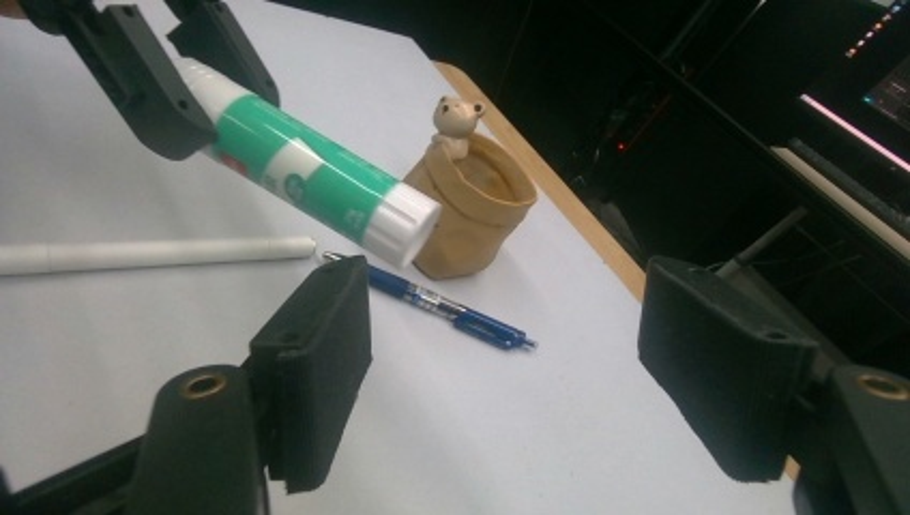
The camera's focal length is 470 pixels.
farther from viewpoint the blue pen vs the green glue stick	the blue pen
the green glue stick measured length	8.0 centimeters
